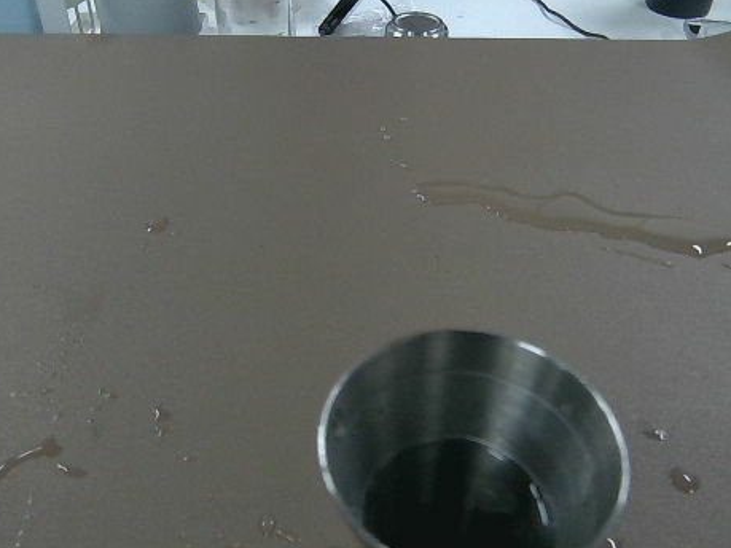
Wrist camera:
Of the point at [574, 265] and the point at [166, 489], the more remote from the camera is the point at [574, 265].
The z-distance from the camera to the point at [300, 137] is 40 cm.
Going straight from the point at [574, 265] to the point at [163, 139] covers 22 cm.
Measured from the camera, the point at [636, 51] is 49 cm away.
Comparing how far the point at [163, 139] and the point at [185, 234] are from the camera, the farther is the point at [163, 139].
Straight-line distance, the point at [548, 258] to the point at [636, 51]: 24 cm.
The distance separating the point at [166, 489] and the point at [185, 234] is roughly 13 cm.
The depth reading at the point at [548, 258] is 33 cm.
